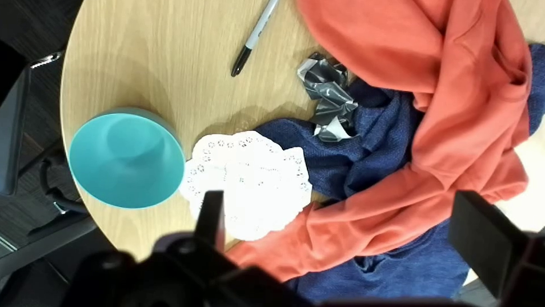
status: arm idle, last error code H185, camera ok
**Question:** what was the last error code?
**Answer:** the last error code was H185.

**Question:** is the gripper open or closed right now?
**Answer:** it's open

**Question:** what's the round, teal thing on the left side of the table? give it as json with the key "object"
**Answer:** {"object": "bowl"}

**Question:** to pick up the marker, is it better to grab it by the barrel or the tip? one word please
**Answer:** barrel

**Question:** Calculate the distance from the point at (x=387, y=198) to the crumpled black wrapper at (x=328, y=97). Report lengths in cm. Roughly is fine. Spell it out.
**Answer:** Nineteen centimetres.

